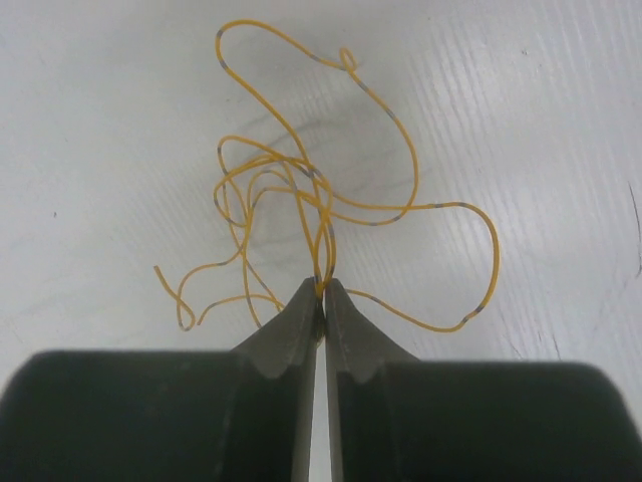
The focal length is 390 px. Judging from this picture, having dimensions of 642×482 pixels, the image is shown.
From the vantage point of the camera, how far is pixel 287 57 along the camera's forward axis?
19.1 cm

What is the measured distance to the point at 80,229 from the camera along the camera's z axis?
24.2 cm

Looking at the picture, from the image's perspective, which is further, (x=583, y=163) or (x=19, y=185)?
(x=19, y=185)

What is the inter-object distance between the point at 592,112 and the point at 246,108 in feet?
0.539

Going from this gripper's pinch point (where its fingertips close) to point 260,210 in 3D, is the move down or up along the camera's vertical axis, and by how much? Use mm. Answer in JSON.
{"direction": "up", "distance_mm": 34}

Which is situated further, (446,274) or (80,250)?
(80,250)

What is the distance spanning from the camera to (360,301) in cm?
22.4

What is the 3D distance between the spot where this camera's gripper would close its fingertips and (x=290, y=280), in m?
0.082

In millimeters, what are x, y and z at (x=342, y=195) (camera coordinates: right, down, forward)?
(10, -23, 206)

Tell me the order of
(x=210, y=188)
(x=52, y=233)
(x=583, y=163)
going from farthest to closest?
(x=52, y=233)
(x=210, y=188)
(x=583, y=163)

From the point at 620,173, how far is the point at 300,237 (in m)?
0.159

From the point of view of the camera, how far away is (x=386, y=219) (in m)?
0.206

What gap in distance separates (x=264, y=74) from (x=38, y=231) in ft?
0.584

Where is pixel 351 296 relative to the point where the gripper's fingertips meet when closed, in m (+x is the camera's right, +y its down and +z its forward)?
(0.017, 0.015, 0.074)

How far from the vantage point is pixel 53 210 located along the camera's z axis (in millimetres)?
241

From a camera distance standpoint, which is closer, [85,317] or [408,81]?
[408,81]

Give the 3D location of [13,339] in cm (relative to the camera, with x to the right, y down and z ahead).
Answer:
(-22.4, 7.3, 27.8)

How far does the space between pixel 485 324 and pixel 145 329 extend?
0.212 m

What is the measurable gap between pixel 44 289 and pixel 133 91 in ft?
0.493

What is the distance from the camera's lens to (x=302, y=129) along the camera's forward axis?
200mm

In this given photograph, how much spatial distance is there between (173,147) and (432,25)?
0.145 m

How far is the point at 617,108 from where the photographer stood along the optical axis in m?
0.177

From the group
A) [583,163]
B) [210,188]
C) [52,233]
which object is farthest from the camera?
[52,233]

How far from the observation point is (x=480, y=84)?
0.182 meters

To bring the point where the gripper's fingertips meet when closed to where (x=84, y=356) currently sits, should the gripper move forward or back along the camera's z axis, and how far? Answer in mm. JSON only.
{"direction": "back", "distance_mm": 115}

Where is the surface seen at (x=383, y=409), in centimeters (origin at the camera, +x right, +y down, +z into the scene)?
(0.5, 1.4, 3.2)

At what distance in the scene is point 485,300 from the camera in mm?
211
